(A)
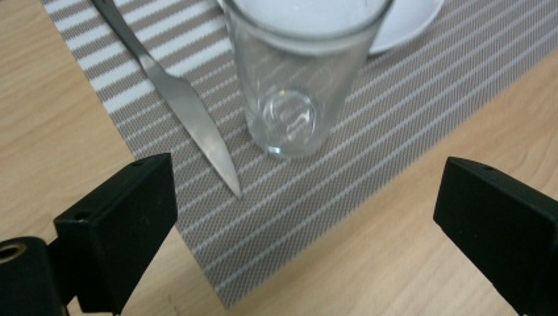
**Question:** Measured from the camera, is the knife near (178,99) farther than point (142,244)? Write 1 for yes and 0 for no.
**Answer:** 1

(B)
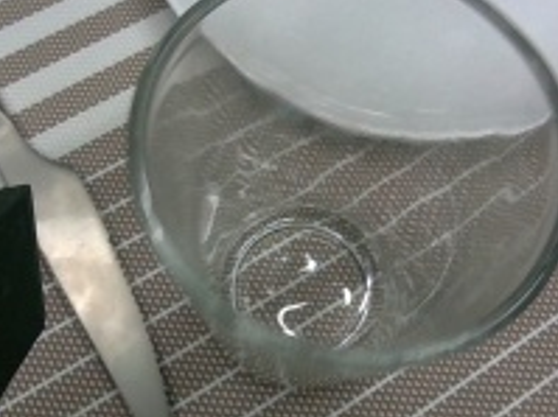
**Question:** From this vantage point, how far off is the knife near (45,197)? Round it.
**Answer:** about 19 centimetres

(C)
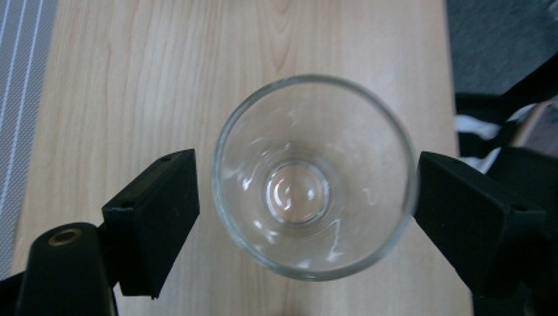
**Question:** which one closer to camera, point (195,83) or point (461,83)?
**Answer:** point (195,83)

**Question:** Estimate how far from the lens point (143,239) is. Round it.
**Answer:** about 7 centimetres

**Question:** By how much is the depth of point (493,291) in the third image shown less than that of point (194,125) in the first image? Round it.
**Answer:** 12 centimetres

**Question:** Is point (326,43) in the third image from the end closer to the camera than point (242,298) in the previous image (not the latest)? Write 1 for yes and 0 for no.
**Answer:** 1

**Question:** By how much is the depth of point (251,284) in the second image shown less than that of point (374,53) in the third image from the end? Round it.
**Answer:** 4 centimetres

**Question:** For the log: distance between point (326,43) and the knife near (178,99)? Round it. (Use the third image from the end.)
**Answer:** about 14 centimetres

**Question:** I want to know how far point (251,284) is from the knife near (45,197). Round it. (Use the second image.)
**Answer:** about 7 centimetres

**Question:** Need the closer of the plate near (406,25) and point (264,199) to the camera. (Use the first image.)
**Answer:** point (264,199)

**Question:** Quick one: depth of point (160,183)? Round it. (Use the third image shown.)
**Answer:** about 8 centimetres

